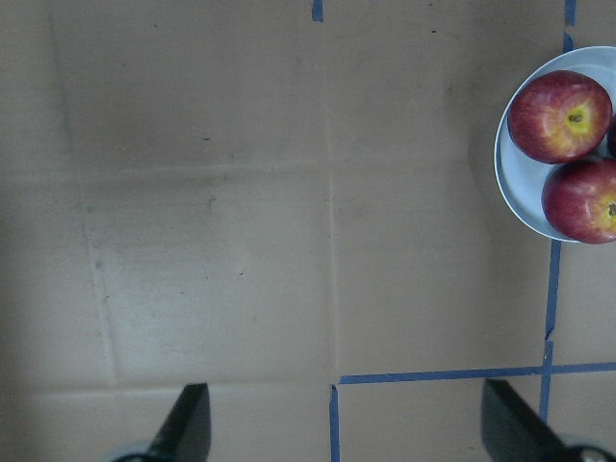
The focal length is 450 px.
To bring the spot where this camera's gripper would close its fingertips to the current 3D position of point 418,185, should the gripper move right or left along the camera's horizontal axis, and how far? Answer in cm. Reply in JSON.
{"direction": "right", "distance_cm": 9.6}

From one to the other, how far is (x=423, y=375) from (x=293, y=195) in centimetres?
24.2

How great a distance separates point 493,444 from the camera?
136mm

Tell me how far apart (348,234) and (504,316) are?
189mm

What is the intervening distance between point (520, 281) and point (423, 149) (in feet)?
0.57

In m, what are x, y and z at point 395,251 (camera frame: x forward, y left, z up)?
(0.457, -0.088, -0.020)

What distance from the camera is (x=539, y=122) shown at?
0.37m

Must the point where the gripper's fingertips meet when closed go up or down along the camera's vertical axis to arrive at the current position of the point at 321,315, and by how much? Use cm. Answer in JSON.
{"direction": "down", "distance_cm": 3.0}

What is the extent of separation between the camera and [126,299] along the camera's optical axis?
0.47 metres

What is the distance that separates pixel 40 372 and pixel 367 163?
16.23 inches

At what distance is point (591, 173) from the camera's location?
0.38 m

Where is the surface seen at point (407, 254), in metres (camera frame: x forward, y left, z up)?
(0.458, -0.101, -0.023)

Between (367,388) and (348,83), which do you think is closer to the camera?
(348,83)

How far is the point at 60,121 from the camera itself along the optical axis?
16.86 inches

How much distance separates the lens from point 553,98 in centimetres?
36.2

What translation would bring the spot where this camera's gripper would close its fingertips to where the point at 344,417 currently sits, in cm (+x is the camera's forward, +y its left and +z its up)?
(33.7, -2.7, -14.8)

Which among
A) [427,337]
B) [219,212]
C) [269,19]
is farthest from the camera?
[427,337]

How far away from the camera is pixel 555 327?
18.72 inches

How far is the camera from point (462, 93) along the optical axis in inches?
16.70

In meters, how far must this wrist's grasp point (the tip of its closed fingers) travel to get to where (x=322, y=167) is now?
0.30

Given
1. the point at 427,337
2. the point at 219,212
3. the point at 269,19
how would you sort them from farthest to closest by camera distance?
the point at 427,337
the point at 219,212
the point at 269,19

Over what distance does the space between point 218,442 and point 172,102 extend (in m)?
0.37

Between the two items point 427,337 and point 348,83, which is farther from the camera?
point 427,337

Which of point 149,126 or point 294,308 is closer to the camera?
point 149,126

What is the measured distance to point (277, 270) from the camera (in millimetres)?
461

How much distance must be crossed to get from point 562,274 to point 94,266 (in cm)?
48.3

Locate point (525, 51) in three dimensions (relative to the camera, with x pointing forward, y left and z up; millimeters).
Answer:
(416, -202, 169)
